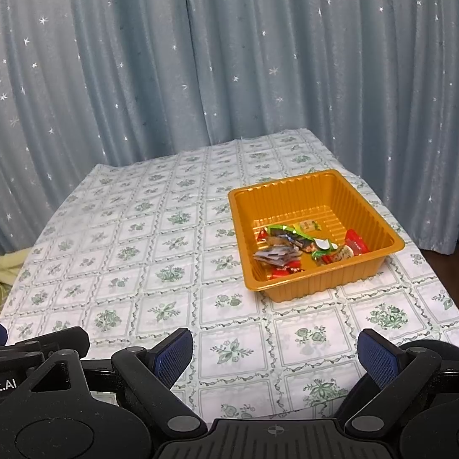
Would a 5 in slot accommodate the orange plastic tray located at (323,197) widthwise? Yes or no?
no
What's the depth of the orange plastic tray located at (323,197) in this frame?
23.5 in
